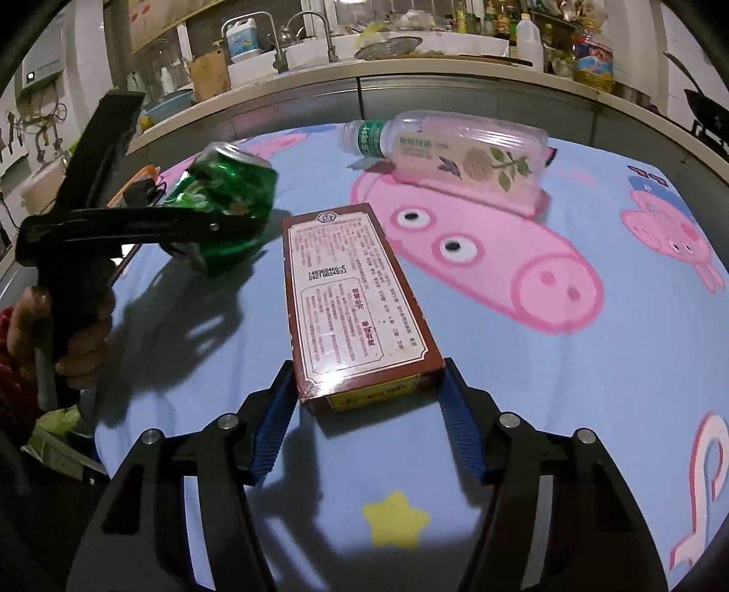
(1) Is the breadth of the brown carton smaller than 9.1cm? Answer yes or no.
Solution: Yes
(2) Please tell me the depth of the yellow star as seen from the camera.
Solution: 8.7cm
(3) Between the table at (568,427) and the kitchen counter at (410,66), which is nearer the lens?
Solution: The table
